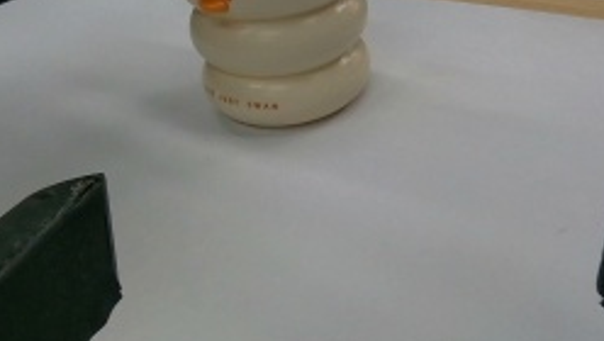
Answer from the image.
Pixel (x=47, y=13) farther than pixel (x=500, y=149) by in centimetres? Approximately 26.2cm.
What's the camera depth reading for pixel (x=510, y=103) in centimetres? It's 29.9cm away.
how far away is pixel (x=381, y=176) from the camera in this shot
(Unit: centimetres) Roughly 26.1cm.
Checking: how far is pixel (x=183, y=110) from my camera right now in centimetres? Maybe 33.8cm.
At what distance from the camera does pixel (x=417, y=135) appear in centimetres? Roughly 28.6cm from the viewpoint.
